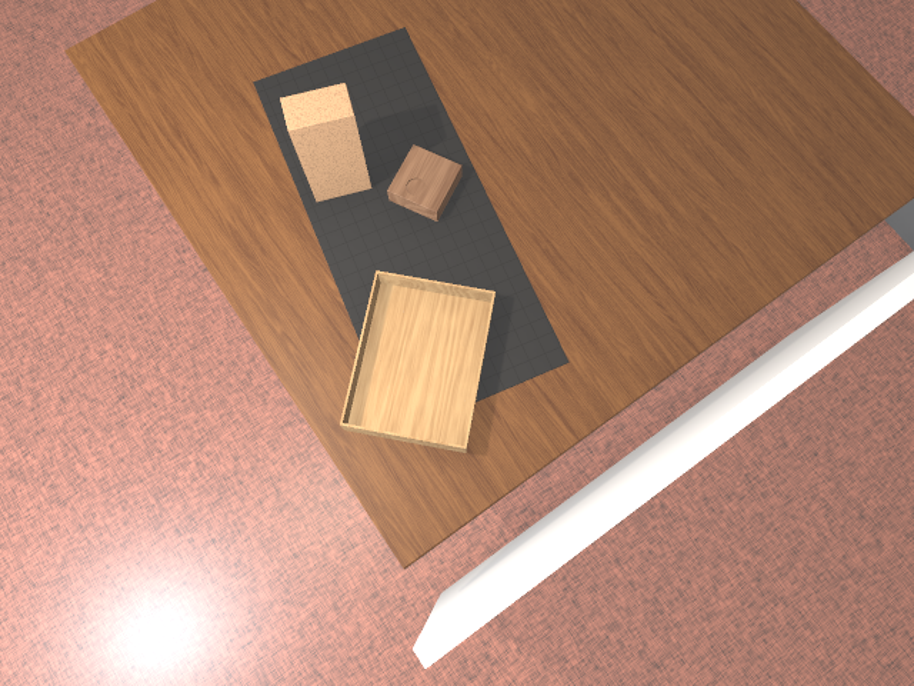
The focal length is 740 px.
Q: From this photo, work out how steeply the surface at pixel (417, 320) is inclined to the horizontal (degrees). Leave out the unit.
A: 0
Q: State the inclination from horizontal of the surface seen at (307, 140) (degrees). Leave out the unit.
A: 90
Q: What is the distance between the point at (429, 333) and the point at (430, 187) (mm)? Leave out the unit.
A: 218
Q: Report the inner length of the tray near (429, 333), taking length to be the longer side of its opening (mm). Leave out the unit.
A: 217
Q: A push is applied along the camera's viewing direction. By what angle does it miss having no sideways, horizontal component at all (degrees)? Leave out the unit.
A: 16
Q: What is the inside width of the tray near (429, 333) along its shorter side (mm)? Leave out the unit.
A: 165
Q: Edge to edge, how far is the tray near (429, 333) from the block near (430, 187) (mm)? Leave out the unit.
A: 110
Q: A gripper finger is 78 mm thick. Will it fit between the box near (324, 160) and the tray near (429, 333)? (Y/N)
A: Y.
